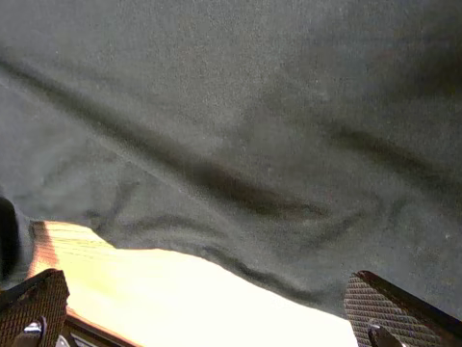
The end effector points straight at the dark cloth at column 271, row 136 after shifting 33 mm right and 22 mm up.
The camera sees the dark cloth at column 271, row 136 at a depth of 159 mm.
